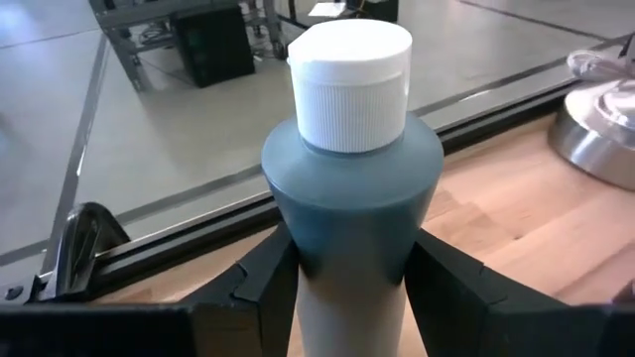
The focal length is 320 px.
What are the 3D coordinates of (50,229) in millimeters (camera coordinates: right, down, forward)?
(-1234, 220, 1452)

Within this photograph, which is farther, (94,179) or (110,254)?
(94,179)

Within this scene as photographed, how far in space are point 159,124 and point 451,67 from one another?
6.592ft

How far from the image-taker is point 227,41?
2.25m

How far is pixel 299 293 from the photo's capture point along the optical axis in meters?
0.10

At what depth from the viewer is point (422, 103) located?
193.0cm

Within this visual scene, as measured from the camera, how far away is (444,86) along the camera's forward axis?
2.05 metres

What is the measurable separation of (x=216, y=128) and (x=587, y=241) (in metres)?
1.97

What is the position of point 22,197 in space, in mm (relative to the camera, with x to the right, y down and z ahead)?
(-1535, 84, 1639)

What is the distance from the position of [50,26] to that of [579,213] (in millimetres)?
4711

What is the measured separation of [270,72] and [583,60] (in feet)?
7.72

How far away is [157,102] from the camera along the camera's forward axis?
2.28 meters

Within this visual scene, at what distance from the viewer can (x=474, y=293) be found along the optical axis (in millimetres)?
62

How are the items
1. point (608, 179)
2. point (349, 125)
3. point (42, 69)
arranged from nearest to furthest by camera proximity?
point (349, 125)
point (608, 179)
point (42, 69)

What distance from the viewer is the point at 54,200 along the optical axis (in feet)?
5.26

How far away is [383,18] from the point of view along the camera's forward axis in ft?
9.68

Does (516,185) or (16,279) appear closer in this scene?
(516,185)

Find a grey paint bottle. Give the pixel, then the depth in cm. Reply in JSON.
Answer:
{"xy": [349, 198], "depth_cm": 6.8}
